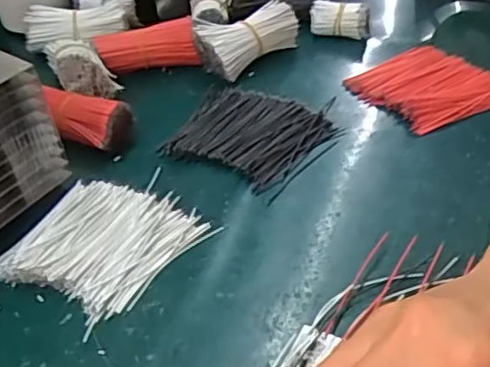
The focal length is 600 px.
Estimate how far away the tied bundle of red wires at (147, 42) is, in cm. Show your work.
Edge pixels: (101, 59), (195, 38)
Actual span: about 8.1 cm
Span in the image = sqrt((195 - 101)^2 + (59 - 38)^2) = 96 px
Depth = focal length * actual span / span in the image = 600 * 8.1 / 96 = 50.6 cm
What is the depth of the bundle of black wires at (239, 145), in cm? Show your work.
Edge pixels: (160, 150), (339, 130)
Actual span: about 13.1 cm
Span in the image = sqrt((339 - 160)^2 + (150 - 130)^2) = 180 px
Depth = focal length * actual span / span in the image = 600 * 13.1 / 180 = 43.7 cm
